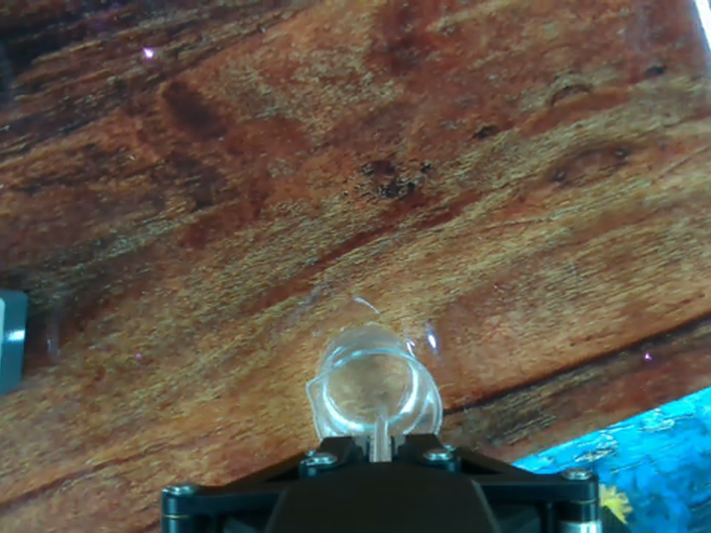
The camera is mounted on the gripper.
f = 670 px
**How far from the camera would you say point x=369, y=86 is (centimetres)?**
53.3

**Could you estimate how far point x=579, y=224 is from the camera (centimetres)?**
55.5

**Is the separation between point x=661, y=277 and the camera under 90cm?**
Yep.

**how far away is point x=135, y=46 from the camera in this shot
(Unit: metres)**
0.518

